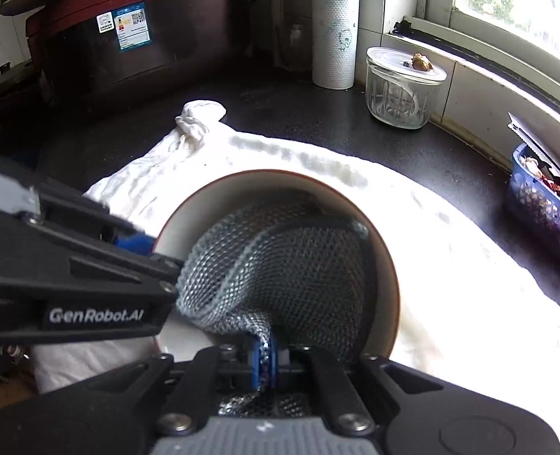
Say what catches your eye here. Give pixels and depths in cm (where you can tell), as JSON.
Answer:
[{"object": "bowl", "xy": [388, 283], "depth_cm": 10.5}, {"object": "silver mesh cloth", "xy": [278, 266]}]

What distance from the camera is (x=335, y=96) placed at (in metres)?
0.426

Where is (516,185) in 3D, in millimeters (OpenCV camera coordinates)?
(236, -50, 234)

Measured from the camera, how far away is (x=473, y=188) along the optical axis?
280mm

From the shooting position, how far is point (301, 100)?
1.360 ft

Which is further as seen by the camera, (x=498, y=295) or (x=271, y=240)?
(x=498, y=295)

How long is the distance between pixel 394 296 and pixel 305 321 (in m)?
0.040

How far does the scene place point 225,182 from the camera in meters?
0.122

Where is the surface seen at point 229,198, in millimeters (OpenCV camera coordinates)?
(-21, -12, 128)

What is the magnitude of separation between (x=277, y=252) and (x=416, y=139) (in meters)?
0.301

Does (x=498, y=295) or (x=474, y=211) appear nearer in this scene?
(x=498, y=295)

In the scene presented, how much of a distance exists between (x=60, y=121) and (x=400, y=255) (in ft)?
1.905

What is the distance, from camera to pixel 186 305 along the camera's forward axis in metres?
0.123

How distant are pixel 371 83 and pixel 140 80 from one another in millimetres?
333

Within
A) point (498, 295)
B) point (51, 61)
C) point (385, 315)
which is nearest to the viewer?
point (385, 315)

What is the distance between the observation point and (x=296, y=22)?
45.7 centimetres

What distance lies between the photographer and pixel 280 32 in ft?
1.593

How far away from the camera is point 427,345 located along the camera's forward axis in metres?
0.159
